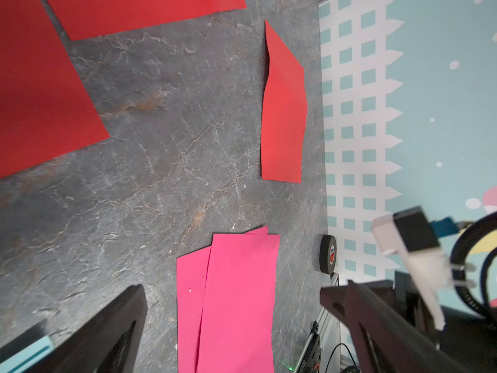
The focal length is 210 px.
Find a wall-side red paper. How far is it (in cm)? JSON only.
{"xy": [283, 113], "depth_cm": 33.1}
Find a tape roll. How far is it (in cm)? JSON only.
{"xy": [327, 255], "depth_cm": 49.0}
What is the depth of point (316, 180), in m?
0.473
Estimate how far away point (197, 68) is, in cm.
19.5
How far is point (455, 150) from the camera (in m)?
0.442
